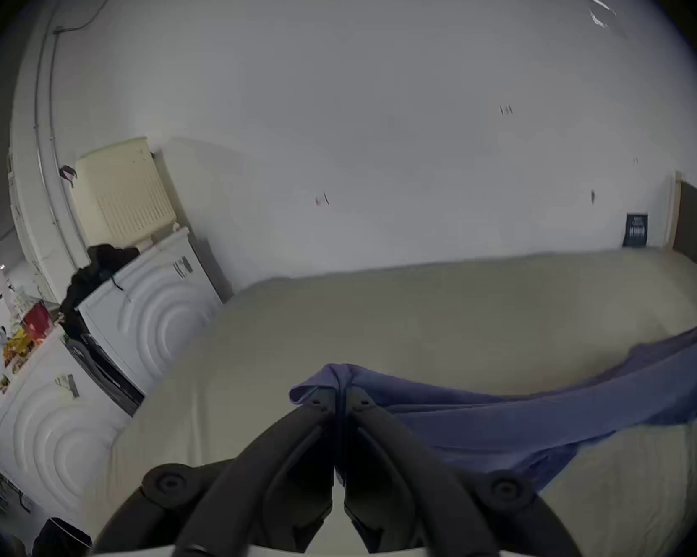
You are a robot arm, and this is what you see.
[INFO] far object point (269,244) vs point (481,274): Point (269,244)
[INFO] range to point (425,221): 73.6 cm
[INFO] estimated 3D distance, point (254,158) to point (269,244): 35.0 cm
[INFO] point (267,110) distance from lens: 65.1 cm
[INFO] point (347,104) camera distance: 60.0 cm
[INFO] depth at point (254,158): 75.3 cm
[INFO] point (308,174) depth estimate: 74.7 cm
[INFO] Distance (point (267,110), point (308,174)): 27.8 cm
